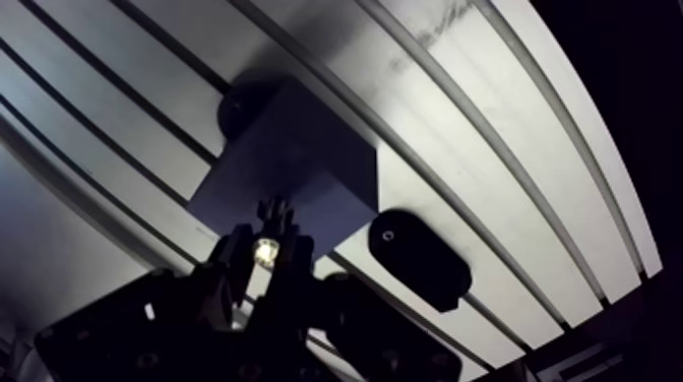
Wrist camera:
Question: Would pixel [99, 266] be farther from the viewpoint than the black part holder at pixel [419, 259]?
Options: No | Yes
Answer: Yes

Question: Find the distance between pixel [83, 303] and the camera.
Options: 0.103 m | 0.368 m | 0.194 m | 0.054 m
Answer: 0.368 m

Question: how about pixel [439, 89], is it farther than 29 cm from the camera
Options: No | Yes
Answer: No

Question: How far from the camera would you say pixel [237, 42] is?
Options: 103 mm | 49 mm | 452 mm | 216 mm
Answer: 216 mm

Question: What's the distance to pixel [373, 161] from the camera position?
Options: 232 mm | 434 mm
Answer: 232 mm

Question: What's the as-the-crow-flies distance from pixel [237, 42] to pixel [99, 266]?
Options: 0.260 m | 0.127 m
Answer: 0.260 m

